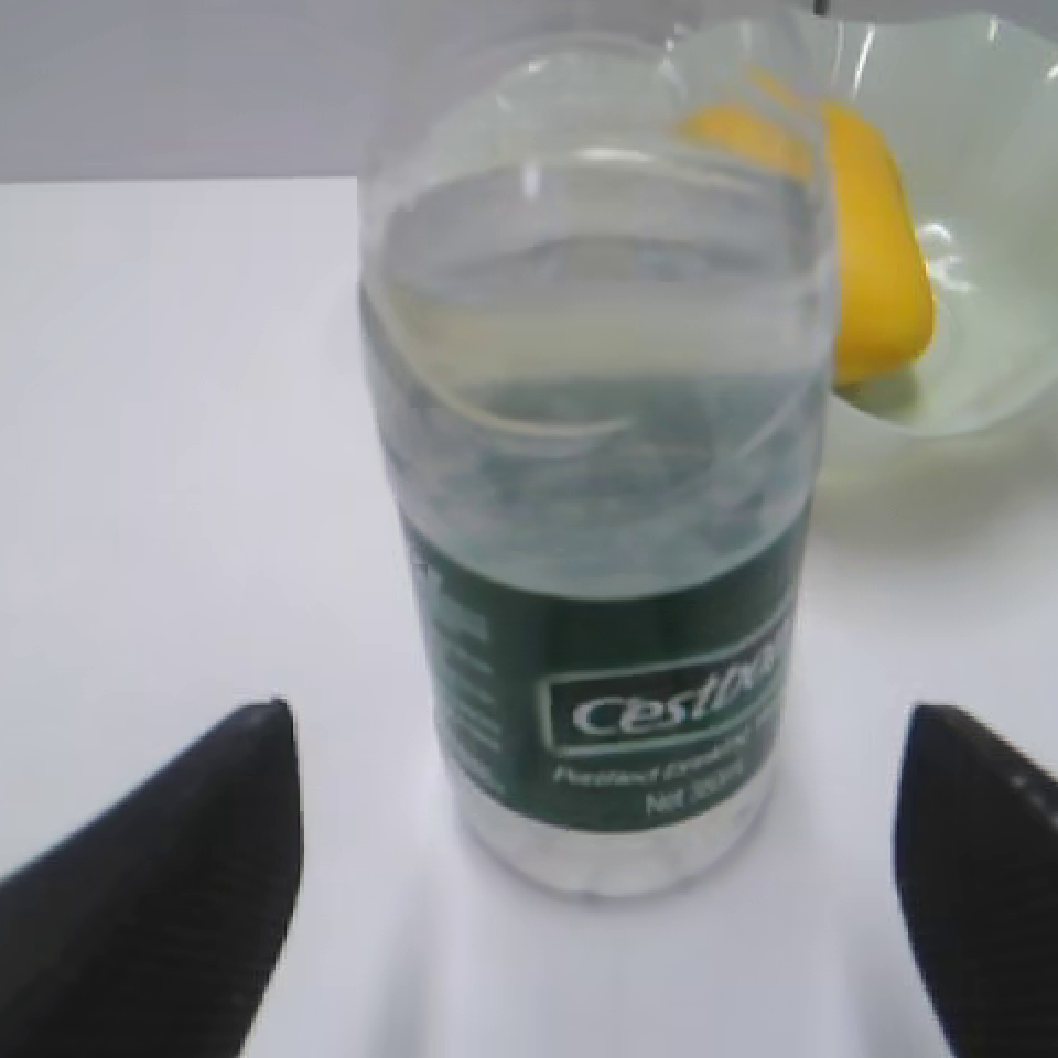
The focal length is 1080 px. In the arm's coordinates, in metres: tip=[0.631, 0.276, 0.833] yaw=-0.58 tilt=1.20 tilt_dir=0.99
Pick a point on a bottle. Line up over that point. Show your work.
Bottle: pixel (602, 508)
Spot straight below the gripper: (578, 1034)
Offset right in the picture ≈ 0.001 m
Offset up in the picture ≈ 0.024 m
Picture right, in the arm's axes = (cos(yaw), sin(yaw)) = (cos(-0.58), sin(-0.58)) = (0.836, -0.548)
Picture up, in the arm's axes = (-sin(yaw), cos(yaw)) = (0.548, 0.836)
Move = offset right × picture right + offset up × picture up = 0.001 × (0.836, -0.548) + 0.024 × (0.548, 0.836) = (0.014, 0.020) m
Target = tip + move = (0.631, 0.276) + (0.014, 0.020) = (0.645, 0.296) m
Length of the move = √(0.014² + 0.020²) = 0.024 m
Lined up before moving (within 0.02 m)? 0.024 ≥ 0.02, so no
